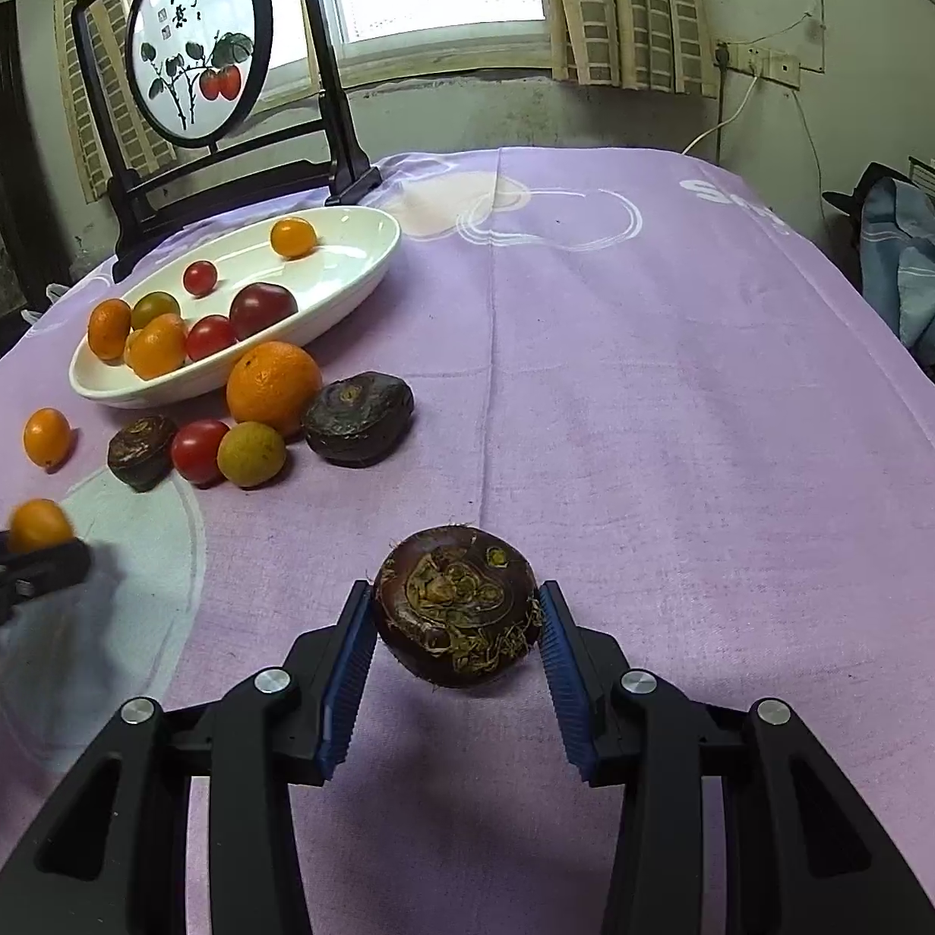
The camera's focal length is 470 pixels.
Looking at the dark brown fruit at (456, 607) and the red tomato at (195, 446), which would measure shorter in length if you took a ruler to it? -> the red tomato
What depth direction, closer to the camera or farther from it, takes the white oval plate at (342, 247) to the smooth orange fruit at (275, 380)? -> closer
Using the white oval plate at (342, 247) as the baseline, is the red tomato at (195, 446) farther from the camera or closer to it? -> closer
